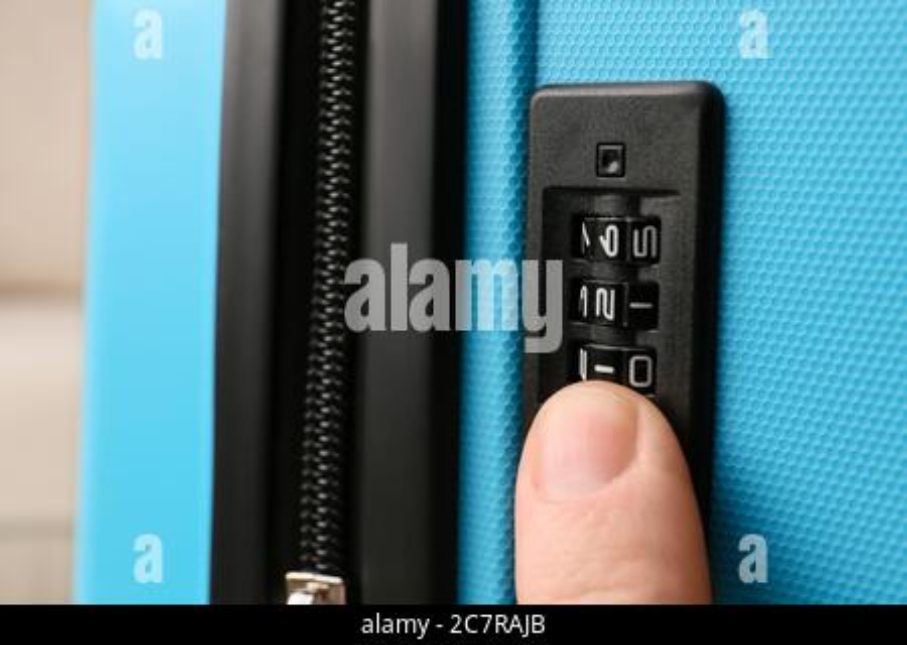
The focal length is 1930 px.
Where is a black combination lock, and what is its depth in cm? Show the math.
Pixel: (629, 244)
Edges: (617, 87), (702, 498)
Apparent size = sqrt((702 - 617)^2 + (498 - 87)^2) = 420 px
Physical size: about 4.7 cm
Distance from the camera = focal length * physical size / apparent size = 1930 * 4.7 / 420 = 21.6 cm
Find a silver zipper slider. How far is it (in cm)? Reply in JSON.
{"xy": [315, 589], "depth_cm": 23.8}
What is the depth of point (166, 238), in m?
0.246
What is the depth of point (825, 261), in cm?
20.7
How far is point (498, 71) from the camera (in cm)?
22.9
